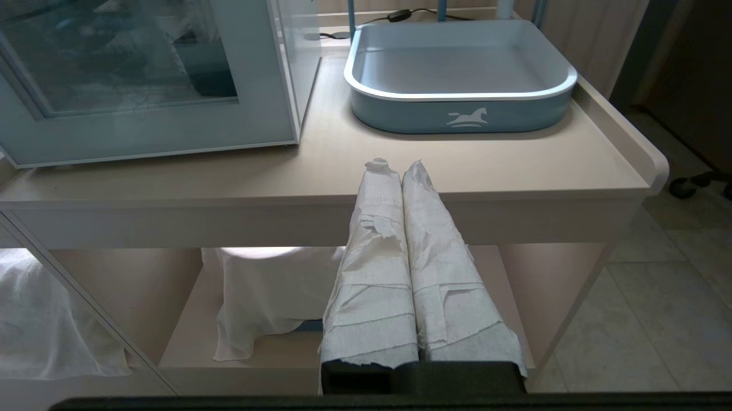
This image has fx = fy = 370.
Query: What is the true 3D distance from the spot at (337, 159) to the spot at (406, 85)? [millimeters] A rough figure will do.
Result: ~245 millimeters
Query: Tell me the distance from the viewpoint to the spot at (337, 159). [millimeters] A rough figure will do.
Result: ~498 millimeters
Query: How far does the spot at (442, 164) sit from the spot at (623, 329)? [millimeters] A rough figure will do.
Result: ~1270 millimeters
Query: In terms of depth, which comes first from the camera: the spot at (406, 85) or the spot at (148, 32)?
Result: the spot at (148, 32)
